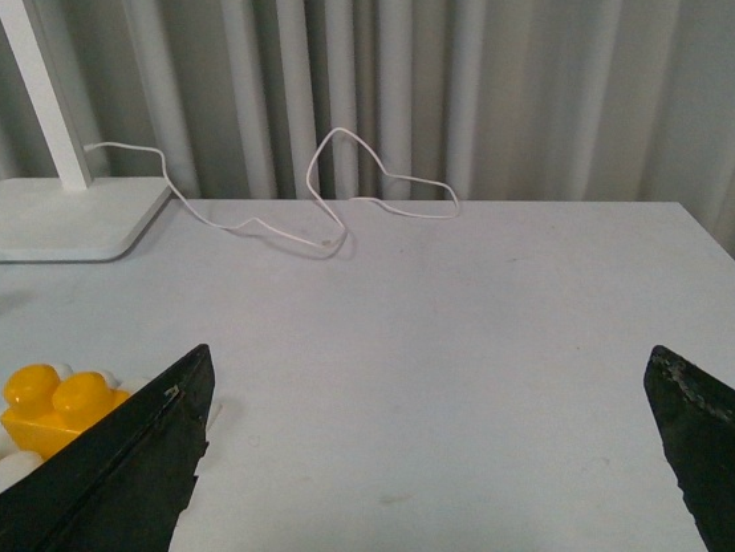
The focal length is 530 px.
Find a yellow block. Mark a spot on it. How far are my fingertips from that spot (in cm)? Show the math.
Where the fingertips would meet: at (417, 358), depth ~ 10.0 cm
Yellow block: at (49, 412), depth ~ 28.5 cm
Ahead = object depth - fingertip depth = 28.5 - 10.0 = 18.5 cm
Right of the fingertips ~ -18.6 cm
Down from the fingertips ~ 7.1 cm
Straight-line distance = sqrt(ahead**2 + right**2 + down**2) = sqrt(18.5**2 + (-18.6)**2 + 7.1**2) = 27.2 cm
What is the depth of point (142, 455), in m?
0.074
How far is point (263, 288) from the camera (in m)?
0.459
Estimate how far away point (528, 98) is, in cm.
59.0
